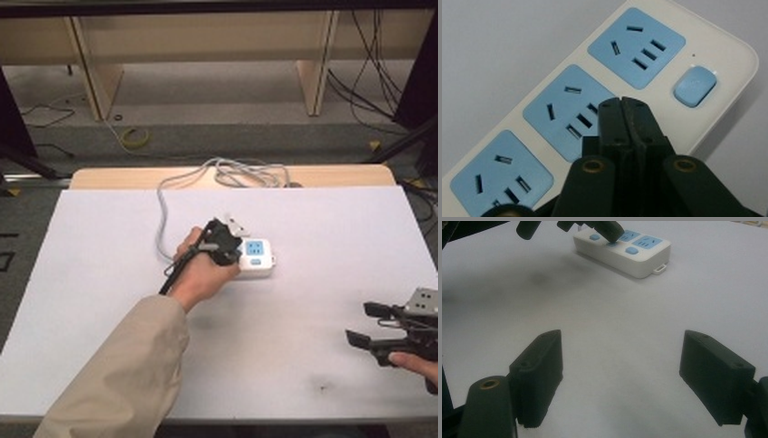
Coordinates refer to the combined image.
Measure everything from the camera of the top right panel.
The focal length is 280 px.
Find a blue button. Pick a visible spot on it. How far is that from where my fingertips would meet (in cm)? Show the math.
Where the fingertips would meet: pixel (622, 120), depth ~ 11.4 cm
Blue button: pixel (695, 85), depth ~ 11.9 cm
Forward = object depth - fingertip depth = 11.9 - 11.4 = 0.5 cm
Right of the fingertips ~ 3.2 cm
Down from the fingertips ~ -1.4 cm
Total distance = sqrt(forward**2 + right**2 + down**2) = sqrt(0.5**2 + 3.2**2 + (-1.4)**2) = 3.5 cm
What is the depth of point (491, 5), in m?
0.200
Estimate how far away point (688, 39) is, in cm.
13.0
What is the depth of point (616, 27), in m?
0.138
